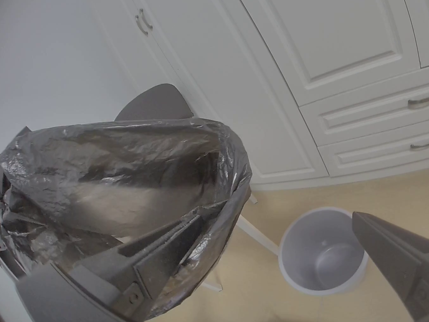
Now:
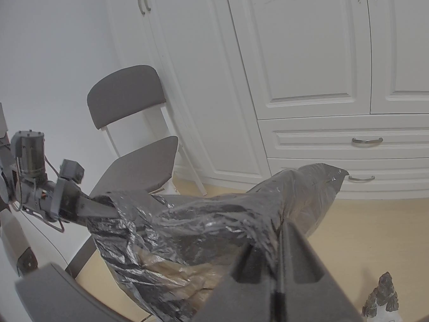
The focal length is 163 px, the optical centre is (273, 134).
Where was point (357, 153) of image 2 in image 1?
[415, 116]
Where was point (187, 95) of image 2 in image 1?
[214, 102]
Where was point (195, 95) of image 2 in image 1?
[223, 99]
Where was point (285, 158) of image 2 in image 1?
[337, 142]
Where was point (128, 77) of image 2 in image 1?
[148, 101]
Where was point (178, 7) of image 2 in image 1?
[180, 13]
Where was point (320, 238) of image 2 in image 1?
[394, 221]
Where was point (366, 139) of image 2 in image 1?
[422, 98]
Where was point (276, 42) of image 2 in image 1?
[300, 14]
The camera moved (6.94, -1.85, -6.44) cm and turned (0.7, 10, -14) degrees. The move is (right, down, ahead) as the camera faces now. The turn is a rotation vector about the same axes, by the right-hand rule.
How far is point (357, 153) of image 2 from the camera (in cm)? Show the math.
Same point in image 1: (415, 116)
Lens distortion: too large to triangulate
Depth by eye ≈ 56.7 cm
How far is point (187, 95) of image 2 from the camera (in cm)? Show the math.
Same point in image 1: (214, 102)
Lens distortion: too large to triangulate
Depth by eye ≈ 65.5 cm
